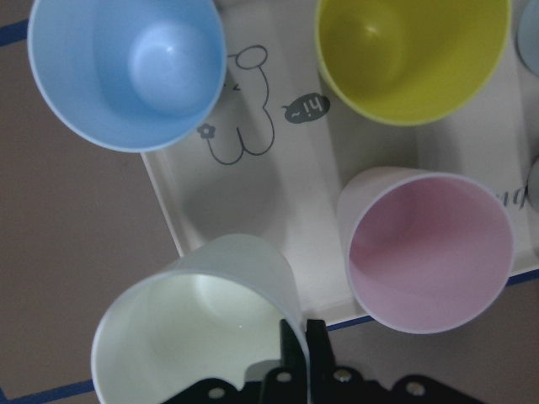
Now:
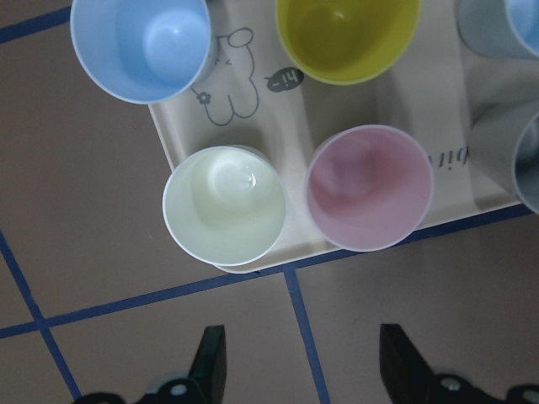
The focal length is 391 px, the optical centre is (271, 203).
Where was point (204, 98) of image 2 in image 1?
[206, 131]
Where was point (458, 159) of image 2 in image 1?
[515, 202]
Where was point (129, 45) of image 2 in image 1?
[111, 68]
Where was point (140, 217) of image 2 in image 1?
[125, 277]
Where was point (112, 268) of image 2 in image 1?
[90, 340]
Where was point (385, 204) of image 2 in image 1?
[440, 265]
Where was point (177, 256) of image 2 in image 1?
hidden
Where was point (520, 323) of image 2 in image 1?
out of view
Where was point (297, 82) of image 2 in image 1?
[322, 111]
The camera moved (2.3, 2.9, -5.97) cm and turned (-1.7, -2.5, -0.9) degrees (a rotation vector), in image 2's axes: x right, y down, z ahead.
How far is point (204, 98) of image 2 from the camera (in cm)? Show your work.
Same point in image 1: (206, 131)
Lens distortion: small
With the camera's turn undone = (206, 131) rotated by (1.7, 2.5, 0.9) degrees = (224, 119)
Disparity in y = 119 - 98 = 21 px
Pixels from centre = 119 - 203 = -84 px
Depth = (focal length × move down - pixels from centre × move ahead) / disparity = (391 × 2.9 - (-84) × (-5.97)) / 21 = (1133.9 - 501.48) / 21 = 632.42 / 21 = 30.1 cm
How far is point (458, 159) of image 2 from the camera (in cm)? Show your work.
Same point in image 1: (515, 202)
Lens distortion: small
With the camera's turn undone = (515, 202) rotated by (1.7, 2.5, 0.9) degrees = (540, 194)
Disparity in x = 540 - 458 = 82 px
Pixels from centre = 540 - 271 = 269 px
Depth = (focal length × move right - pixels from centre × move ahead) / disparity = (391 × 2.3 - 269 × (-5.97)) / 82 = (899.3 - (-1605.93)) / 82 = 2505.23 / 82 = 30.6 cm
